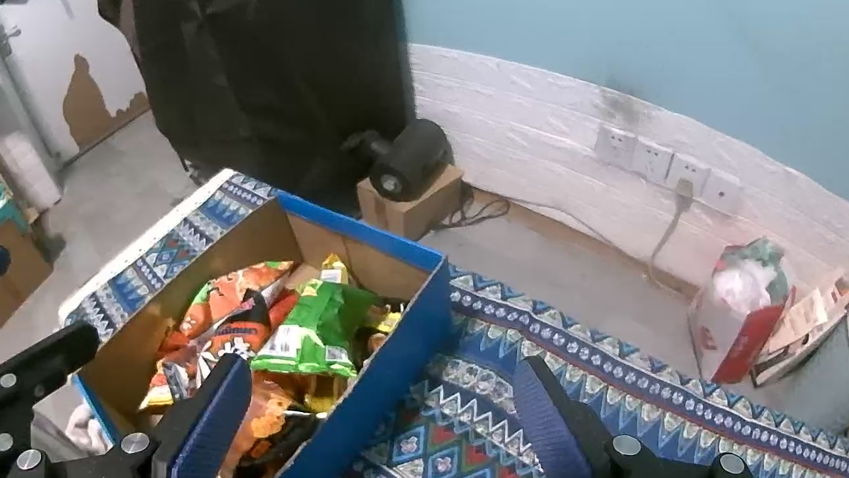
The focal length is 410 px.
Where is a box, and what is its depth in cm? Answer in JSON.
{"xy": [413, 218], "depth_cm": 97.7}
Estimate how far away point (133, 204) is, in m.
1.409
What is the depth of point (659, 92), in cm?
58.7
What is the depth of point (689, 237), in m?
0.703
